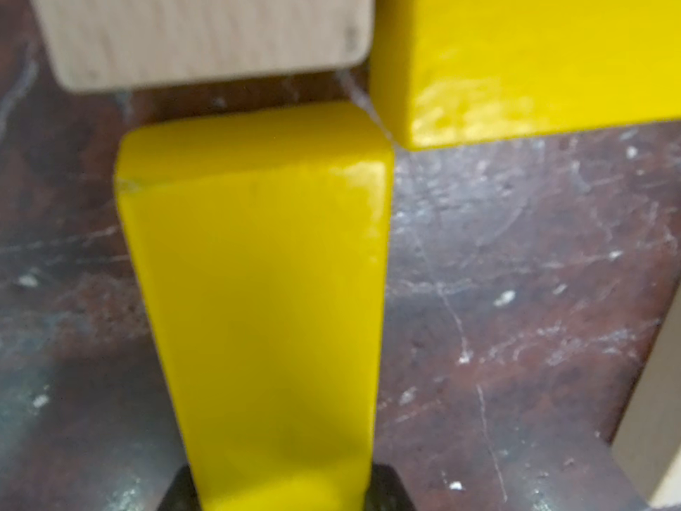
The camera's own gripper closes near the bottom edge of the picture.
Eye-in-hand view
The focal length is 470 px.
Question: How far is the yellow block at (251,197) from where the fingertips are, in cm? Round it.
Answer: approx. 7 cm

